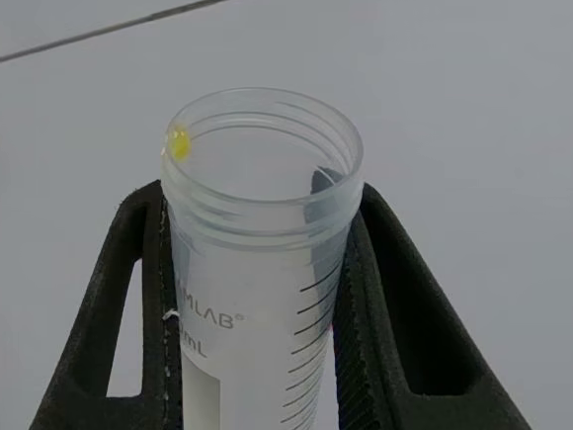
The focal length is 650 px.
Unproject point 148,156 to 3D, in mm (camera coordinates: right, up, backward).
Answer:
(-89, 37, -406)

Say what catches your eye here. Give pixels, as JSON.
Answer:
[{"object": "clear test tube", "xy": [250, 307]}]

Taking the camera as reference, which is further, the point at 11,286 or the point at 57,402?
the point at 11,286

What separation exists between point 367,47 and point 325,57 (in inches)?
0.99

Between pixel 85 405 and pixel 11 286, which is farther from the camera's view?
pixel 11 286

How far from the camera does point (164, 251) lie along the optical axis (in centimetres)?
15.3

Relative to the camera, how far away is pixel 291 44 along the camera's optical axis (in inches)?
16.00

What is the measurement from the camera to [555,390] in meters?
0.357

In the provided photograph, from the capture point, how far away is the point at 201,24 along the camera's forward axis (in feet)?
1.368

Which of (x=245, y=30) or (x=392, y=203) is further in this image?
(x=245, y=30)

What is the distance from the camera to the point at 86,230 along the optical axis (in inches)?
15.84

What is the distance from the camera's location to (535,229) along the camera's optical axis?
0.372 metres

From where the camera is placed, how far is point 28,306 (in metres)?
0.397

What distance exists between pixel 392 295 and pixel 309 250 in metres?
0.020

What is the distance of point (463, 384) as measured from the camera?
0.120 metres

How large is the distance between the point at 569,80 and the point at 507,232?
92mm

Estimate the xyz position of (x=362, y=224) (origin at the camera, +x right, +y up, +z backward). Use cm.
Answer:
(1.7, -0.2, -15.8)

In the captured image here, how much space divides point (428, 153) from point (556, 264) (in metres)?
0.090
